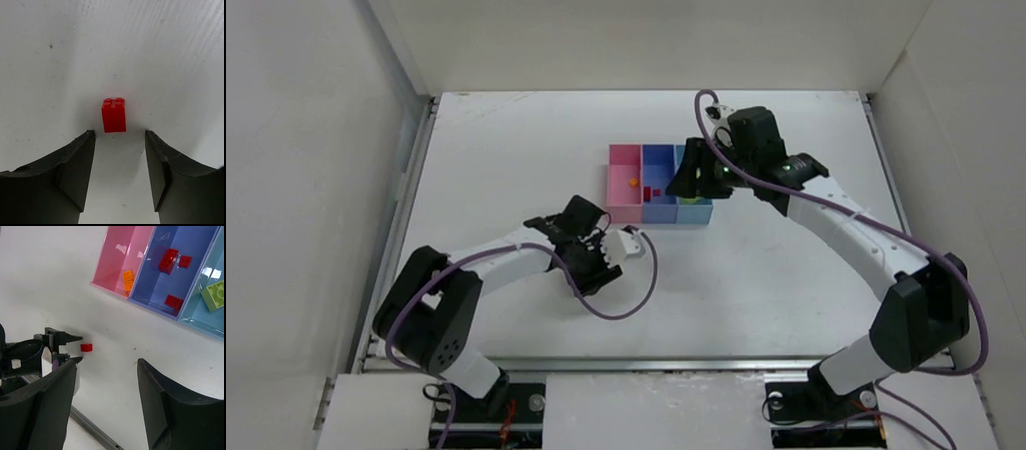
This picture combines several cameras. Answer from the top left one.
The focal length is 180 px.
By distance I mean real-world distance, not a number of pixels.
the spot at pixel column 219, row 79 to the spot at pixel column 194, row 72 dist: 2.0 cm
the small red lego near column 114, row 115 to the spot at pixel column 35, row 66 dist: 6.5 cm
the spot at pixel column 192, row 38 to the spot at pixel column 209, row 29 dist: 1.1 cm
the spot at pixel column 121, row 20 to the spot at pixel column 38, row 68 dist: 6.6 cm
